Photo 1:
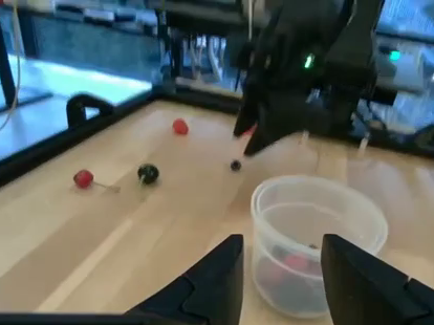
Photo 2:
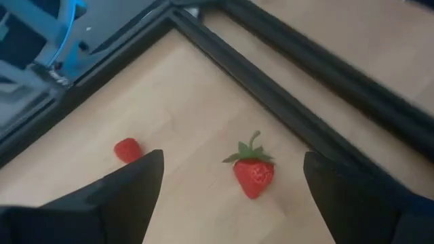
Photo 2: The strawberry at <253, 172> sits 17.8 centimetres from the camera.
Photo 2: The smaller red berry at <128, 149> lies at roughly 22.2 centimetres from the camera.
